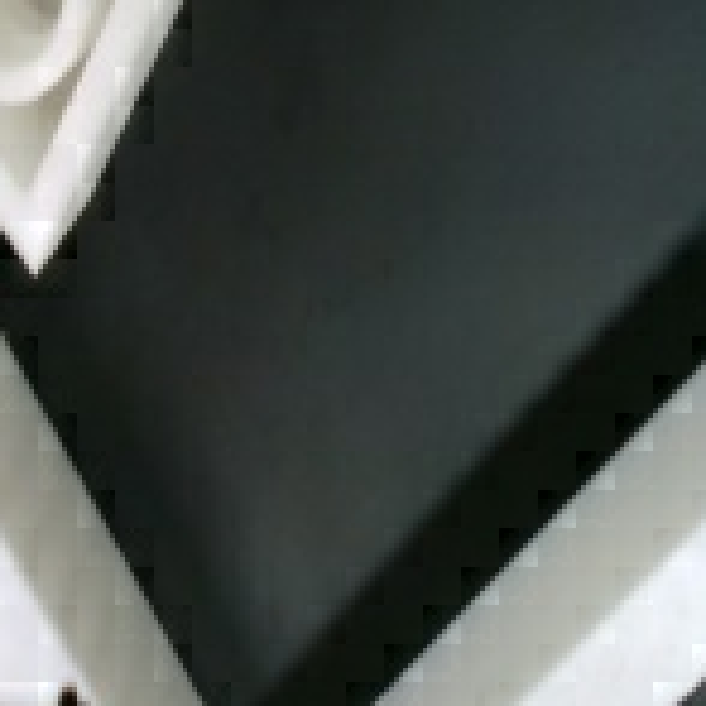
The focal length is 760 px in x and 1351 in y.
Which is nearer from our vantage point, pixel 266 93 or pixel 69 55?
pixel 69 55

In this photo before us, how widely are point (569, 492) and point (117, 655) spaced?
0.364 ft

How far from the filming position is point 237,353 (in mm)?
181

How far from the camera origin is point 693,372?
179 mm

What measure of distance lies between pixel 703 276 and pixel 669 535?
36mm

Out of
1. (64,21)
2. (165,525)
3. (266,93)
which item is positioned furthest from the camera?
(165,525)

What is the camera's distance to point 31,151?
0.148m

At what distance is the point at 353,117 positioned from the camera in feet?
0.552

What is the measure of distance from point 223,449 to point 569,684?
87 millimetres

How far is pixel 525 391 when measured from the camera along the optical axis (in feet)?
0.595

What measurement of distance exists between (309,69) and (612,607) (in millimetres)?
93

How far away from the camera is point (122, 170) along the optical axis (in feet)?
0.565

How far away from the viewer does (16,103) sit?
141 millimetres

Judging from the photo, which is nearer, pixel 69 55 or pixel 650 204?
pixel 69 55

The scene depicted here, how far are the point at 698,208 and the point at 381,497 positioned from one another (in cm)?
8.2

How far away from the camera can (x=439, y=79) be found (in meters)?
0.166

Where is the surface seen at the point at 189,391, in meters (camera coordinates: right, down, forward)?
(-0.040, 0.005, 0.183)

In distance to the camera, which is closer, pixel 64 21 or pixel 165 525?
pixel 64 21

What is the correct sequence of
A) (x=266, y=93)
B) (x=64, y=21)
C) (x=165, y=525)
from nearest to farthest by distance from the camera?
(x=64, y=21) < (x=266, y=93) < (x=165, y=525)

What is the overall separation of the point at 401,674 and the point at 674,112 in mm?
102

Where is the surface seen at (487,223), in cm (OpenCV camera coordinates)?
(3.1, -1.7, 17.3)

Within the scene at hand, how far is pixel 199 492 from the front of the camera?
189 millimetres

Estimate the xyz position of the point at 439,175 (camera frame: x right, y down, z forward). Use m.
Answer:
(0.019, -0.022, 0.170)
